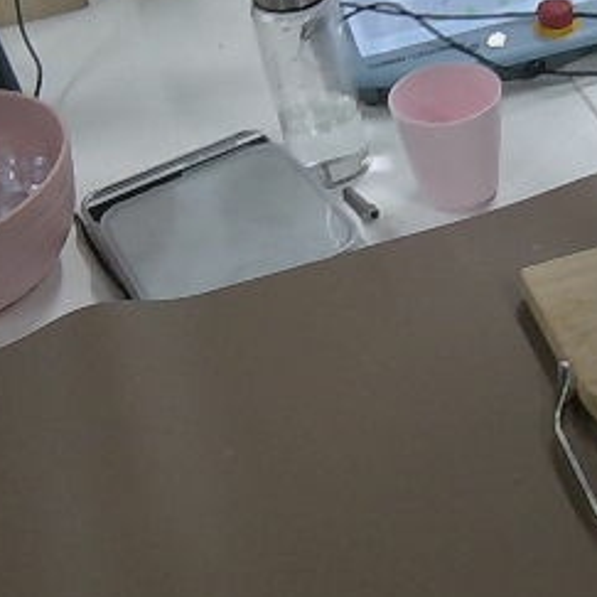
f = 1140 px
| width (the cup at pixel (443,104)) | 2.6 inches |
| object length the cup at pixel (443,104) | 4.0 inches |
